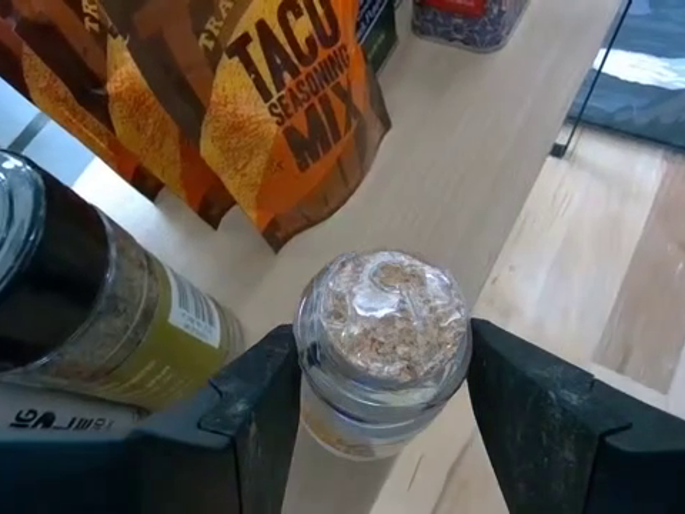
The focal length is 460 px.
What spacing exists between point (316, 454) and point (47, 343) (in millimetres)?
94

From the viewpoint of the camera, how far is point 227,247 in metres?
0.20

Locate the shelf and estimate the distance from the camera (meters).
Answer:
[477,186], 0.189 meters

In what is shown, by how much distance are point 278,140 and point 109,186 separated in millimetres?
121

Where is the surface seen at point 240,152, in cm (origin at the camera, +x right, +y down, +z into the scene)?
(-3.2, -3.3, 14.3)

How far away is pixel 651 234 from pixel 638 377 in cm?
10.0

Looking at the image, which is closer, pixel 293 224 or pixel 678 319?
pixel 293 224

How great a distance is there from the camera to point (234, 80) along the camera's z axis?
12.7 cm

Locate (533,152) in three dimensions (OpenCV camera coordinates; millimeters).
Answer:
(79, -43, 192)

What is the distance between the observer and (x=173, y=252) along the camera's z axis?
20.2cm

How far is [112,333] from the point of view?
4.17 inches

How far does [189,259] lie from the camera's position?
199mm

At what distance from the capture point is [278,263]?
7.51 inches

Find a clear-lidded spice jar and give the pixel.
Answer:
[383, 347]

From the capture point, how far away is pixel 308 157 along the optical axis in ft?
0.53

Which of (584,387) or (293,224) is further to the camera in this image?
(293,224)

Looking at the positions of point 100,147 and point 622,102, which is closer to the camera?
point 100,147

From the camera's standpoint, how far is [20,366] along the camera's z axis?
0.312 ft
